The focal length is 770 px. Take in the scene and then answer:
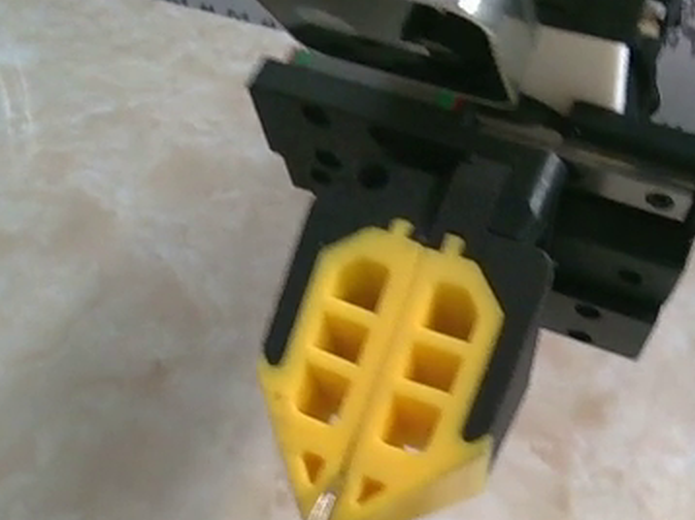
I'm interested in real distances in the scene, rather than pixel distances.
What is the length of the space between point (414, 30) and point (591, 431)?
0.283 meters

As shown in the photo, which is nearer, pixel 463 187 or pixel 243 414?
pixel 463 187

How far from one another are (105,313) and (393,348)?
0.890 feet

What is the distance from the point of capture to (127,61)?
1.942 feet

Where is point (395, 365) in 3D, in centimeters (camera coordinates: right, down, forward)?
(0.9, 2.1, 14.9)

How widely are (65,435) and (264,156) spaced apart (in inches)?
9.59

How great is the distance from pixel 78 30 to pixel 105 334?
0.331m

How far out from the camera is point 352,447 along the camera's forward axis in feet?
0.491

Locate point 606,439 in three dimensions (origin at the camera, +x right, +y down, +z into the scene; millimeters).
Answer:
(127, 87, 357)

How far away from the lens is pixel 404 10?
0.120 m

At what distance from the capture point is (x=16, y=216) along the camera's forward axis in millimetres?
440

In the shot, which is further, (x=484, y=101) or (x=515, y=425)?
(x=515, y=425)

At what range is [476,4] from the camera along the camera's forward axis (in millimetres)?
99

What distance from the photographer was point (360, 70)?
16.9 centimetres

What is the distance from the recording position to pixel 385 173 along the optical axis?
0.543ft

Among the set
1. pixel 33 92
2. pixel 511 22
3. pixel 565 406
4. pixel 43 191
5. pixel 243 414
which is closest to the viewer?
pixel 511 22

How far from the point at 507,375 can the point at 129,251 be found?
1.055ft

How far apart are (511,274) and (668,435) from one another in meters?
0.267

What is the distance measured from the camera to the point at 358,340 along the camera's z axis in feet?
0.517

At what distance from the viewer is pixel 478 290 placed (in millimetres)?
147

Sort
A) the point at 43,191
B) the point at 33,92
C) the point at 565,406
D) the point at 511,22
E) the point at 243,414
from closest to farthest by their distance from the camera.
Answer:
the point at 511,22 → the point at 243,414 → the point at 565,406 → the point at 43,191 → the point at 33,92

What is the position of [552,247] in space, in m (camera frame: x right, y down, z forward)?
(0.048, -0.003, 0.177)

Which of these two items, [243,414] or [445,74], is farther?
[243,414]
